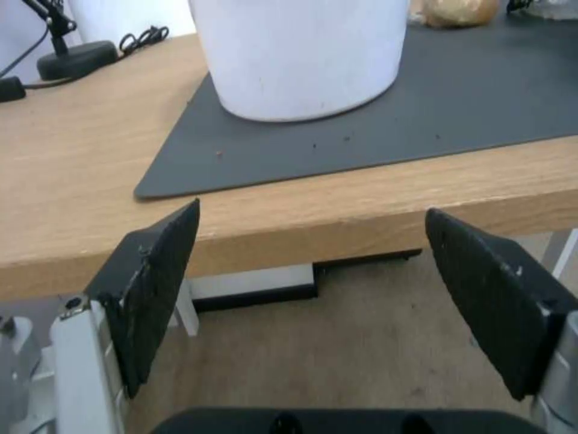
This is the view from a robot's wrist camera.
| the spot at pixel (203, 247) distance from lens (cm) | 16.8 |
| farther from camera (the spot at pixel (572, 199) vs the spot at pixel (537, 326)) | spot at pixel (572, 199) |
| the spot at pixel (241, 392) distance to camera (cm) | 91.5 |
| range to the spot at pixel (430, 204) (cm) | 15.8 |
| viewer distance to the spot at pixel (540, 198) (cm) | 15.4 |
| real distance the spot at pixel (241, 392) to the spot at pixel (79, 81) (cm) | 75.1 |
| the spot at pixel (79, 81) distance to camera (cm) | 50.0 |
